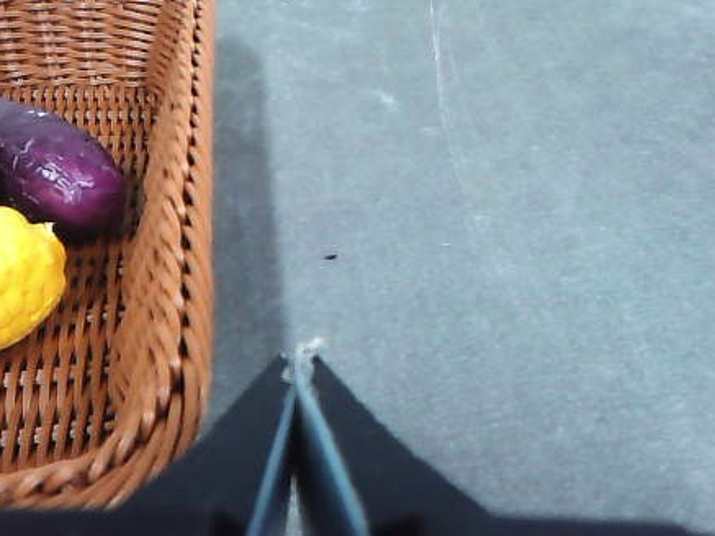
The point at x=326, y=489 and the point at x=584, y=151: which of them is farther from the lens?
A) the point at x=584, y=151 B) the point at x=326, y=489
A

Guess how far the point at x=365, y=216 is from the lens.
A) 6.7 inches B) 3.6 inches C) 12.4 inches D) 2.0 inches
C

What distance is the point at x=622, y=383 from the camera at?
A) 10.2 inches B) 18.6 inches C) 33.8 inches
A

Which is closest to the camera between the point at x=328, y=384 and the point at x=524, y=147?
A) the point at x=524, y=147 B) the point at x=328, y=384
B

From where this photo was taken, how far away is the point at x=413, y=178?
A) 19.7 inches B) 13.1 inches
B

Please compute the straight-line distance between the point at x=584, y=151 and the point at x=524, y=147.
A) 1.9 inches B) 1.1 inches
B

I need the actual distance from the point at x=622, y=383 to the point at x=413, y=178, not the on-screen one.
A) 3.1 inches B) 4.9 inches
B

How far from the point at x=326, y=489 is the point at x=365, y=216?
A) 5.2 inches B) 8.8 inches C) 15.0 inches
B

